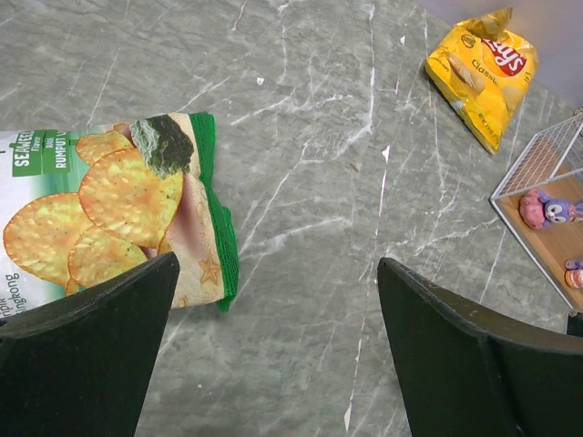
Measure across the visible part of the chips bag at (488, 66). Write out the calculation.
Real size ≈ 15.8 cm
Opposite edges: (456, 24), (518, 105)
Apparent size = sqrt((518 - 456)^2 + (105 - 24)^2) = 102 px
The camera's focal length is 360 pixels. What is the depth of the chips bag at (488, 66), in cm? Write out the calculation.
Depth = focal length * real size / apparent size = 360 * 15.8 / 102 = 55.8 cm
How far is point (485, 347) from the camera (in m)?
0.067
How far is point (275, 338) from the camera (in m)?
0.335
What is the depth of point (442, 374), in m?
0.086
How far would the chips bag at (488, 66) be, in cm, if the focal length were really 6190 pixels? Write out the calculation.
Depth = focal length * real size / apparent size = 6190 * 15.8 / 102 = 958.8 cm
